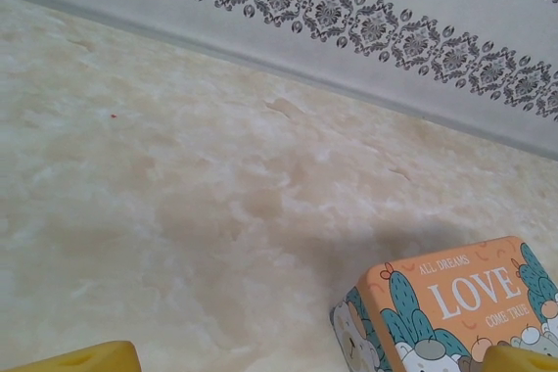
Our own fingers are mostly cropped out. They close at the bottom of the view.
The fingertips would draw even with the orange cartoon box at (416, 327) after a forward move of 13 cm.
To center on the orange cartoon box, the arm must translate right.
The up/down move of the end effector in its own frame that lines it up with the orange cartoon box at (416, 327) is 10 cm down.
